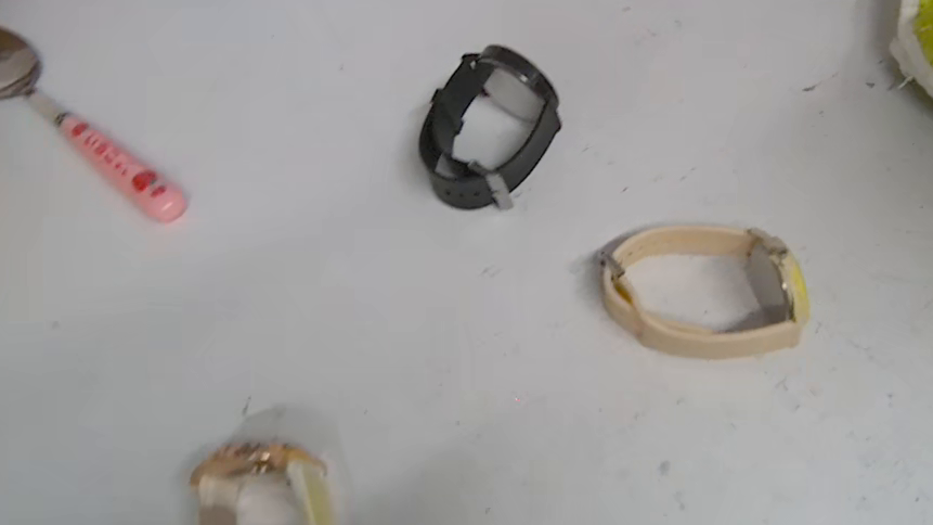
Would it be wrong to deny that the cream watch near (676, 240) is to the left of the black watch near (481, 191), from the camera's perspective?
No.

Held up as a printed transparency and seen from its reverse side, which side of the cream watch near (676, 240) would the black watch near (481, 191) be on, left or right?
Right.

